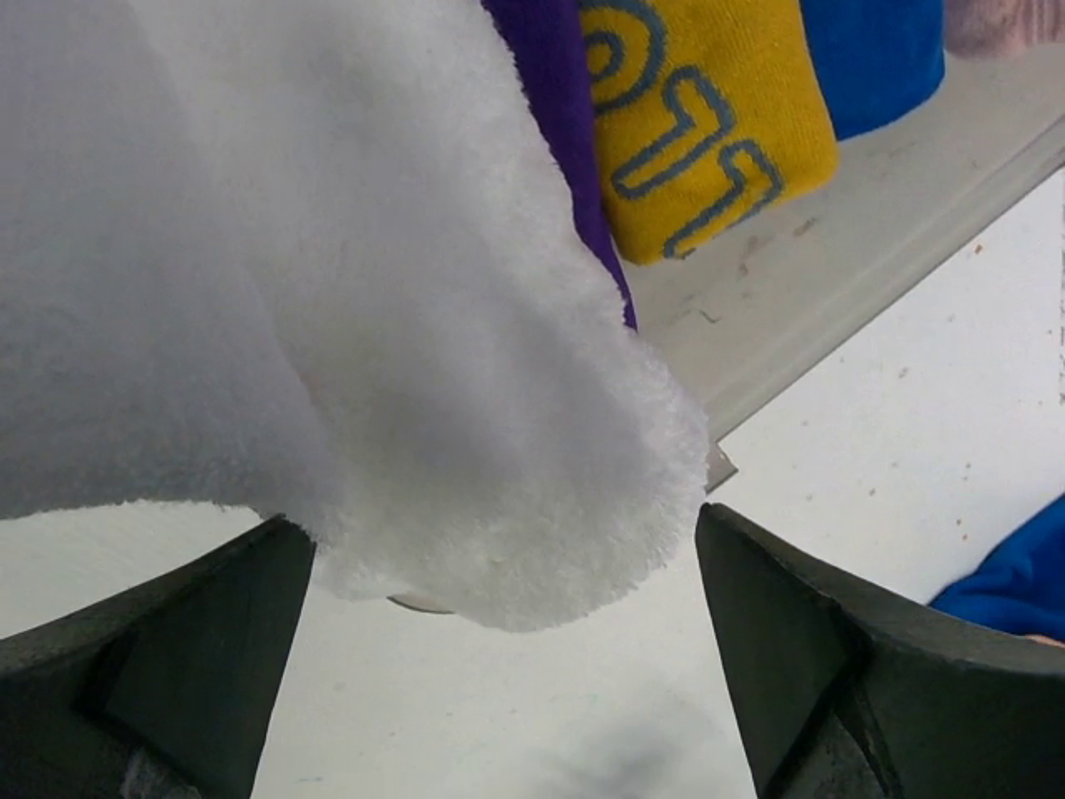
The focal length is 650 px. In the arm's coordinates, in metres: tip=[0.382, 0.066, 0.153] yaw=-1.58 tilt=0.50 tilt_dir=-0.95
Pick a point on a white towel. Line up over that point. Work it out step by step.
White towel: at (333, 300)
Going straight down, the gripper lands at: (496, 493)
Error right in the image ≈ -0.028 m
Error up in the image ≈ 0.047 m
Image right, in the arm's axes = (cos(yaw), sin(yaw)) = (cos(-1.58), sin(-1.58)) = (-0.009, -1.000)
Image up, in the arm's axes = (-sin(yaw), cos(yaw)) = (1.000, -0.009)
Move = error right × image right + error up × image up = -0.028 × (-0.009, -1.000) + 0.047 × (1.000, -0.009) = (0.047, 0.028) m
Target = tip + move = (0.382, 0.066) + (0.047, 0.028) = (0.429, 0.094) m
Length of the move = √(0.047² + 0.028²) = 0.055 m
Already lined up (within 0.02 m)? 0.055 ≥ 0.02, so no
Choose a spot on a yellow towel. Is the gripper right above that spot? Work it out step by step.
Yellow towel: at (699, 117)
Going straight down, the gripper lands at: (496, 493)
Error right in the image ≈ 0.102 m
Error up in the image ≈ 0.068 m
Image right, in the arm's axes = (cos(yaw), sin(yaw)) = (cos(-1.58), sin(-1.58)) = (-0.009, -1.000)
Image up, in the arm's axes = (-sin(yaw), cos(yaw)) = (1.000, -0.009)
Move = error right × image right + error up × image up = 0.102 × (-0.009, -1.000) + 0.068 × (1.000, -0.009) = (0.067, -0.103) m
Target = tip + move = (0.382, 0.066) + (0.067, -0.103) = (0.449, -0.037) m
Length of the move = √(0.067² + (-0.103)²) = 0.123 m
Lined up (within 0.02 m)? 0.123 ≥ 0.02, so no
